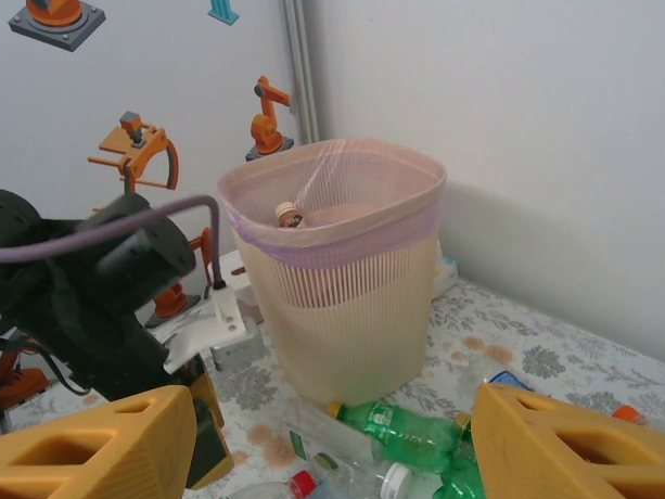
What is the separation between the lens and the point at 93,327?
293 mm

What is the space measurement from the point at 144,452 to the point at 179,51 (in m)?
0.79

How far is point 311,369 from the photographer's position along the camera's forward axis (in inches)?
20.94

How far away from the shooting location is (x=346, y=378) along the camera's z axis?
1.748ft

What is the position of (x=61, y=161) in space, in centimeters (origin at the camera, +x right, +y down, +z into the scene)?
(-42.3, -13.8, 65.9)

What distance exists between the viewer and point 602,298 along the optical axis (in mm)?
665

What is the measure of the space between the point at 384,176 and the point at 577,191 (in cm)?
28.7

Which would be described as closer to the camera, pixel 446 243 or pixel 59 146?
pixel 59 146

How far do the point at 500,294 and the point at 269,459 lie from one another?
1.563ft

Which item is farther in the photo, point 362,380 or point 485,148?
point 485,148

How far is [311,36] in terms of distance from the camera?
894 millimetres

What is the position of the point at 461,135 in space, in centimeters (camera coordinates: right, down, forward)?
(22.1, -19.6, 73.3)

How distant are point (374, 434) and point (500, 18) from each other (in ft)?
1.93

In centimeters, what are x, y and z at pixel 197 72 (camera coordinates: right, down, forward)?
(-24.0, -31.7, 76.0)

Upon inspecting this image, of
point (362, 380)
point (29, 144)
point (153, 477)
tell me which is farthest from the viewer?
point (29, 144)

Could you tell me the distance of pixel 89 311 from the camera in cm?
29.1

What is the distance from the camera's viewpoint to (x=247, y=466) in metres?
0.53

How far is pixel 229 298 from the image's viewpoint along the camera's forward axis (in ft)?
1.21

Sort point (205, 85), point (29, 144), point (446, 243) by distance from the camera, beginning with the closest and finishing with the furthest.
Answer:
point (29, 144), point (205, 85), point (446, 243)

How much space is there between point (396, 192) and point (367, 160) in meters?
0.07

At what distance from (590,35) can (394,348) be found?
46.7cm

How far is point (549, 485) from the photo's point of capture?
0.208 ft

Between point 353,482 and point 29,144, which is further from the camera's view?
point 29,144
